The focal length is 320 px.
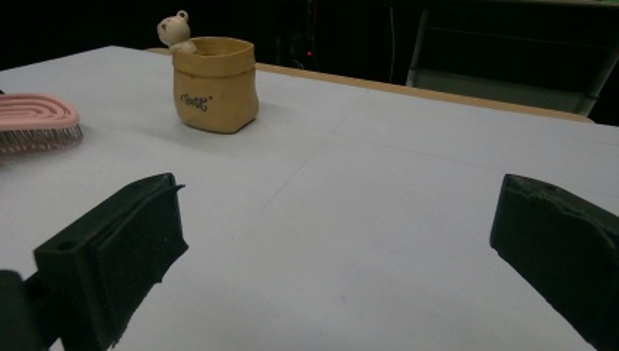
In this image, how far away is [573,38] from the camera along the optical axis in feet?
4.347

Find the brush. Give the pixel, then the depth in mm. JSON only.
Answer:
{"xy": [37, 122], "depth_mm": 258}

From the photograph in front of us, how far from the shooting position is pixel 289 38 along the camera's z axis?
1.975 meters

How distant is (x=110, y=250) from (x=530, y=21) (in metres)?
1.788

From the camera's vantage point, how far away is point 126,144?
0.296 meters

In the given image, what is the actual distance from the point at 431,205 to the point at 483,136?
0.473 feet

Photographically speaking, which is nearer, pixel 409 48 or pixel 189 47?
pixel 189 47

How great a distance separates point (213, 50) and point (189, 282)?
0.249 meters

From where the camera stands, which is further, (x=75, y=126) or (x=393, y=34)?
(x=393, y=34)

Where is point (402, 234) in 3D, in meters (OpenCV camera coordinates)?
(0.061, 0.039, 0.208)

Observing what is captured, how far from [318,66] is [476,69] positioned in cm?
94.3

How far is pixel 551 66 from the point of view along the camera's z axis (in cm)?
140.5

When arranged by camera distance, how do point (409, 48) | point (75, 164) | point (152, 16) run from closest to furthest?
point (75, 164)
point (152, 16)
point (409, 48)

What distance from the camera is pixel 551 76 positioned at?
4.656 ft

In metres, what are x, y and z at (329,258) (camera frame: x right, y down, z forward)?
(0.012, 0.050, 0.190)

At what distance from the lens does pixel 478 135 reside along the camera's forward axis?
0.330m

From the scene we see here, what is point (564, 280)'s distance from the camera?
6.8 cm

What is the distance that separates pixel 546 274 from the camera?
0.234 ft
